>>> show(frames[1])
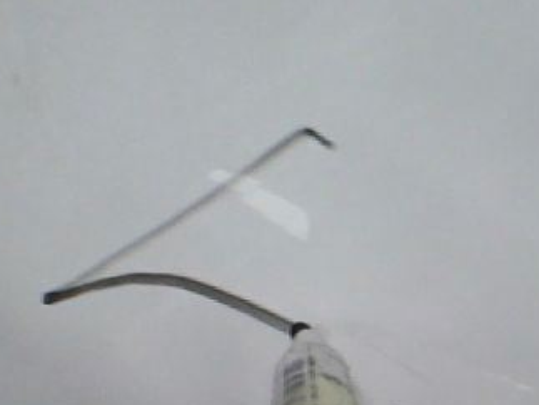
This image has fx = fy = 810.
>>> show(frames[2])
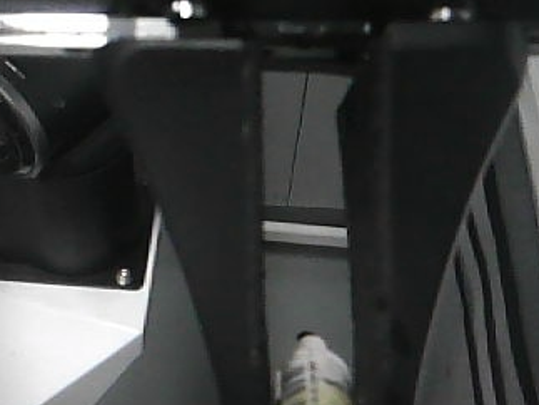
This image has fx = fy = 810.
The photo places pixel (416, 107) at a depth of 115 mm.
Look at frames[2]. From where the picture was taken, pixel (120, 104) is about 114 mm away.
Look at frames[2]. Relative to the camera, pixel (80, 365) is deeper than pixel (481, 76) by 327 mm.
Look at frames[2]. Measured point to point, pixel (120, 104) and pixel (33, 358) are 361 mm apart.
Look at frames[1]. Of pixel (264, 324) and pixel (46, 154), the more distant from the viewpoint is pixel (46, 154).
